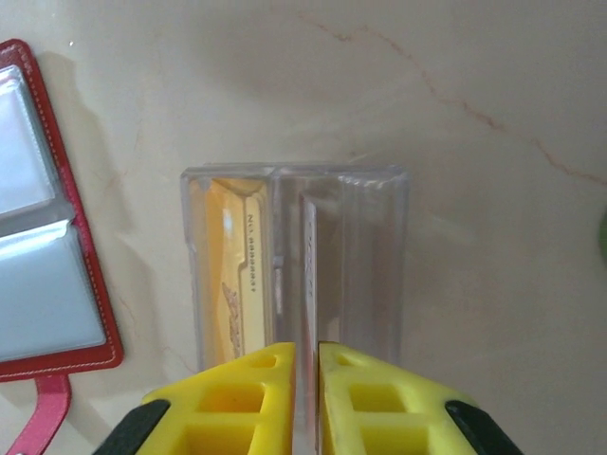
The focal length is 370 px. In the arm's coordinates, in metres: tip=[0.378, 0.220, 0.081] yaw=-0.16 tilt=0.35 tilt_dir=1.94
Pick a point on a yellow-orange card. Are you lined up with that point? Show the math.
Yellow-orange card: at (238, 275)
Where the gripper would land: (333, 284)
Error right in the image ≈ -0.029 m
Error up in the image ≈ 0.011 m
Image right, in the arm's axes = (cos(yaw), sin(yaw)) = (cos(-0.16), sin(-0.16)) = (0.987, -0.159)
Image up, in the arm's axes = (-sin(yaw), cos(yaw)) = (0.159, 0.987)
Move = error right × image right + error up × image up = -0.029 × (0.987, -0.159) + 0.011 × (0.159, 0.987) = (-0.027, 0.015) m
Goal = tip + move = (0.378, 0.220) + (-0.027, 0.015) = (0.351, 0.235) m
Distance to move = √((-0.027)² + 0.015²) = 0.031 m
Lined up (within 0.02 m)? 0.031 ≥ 0.02, so no
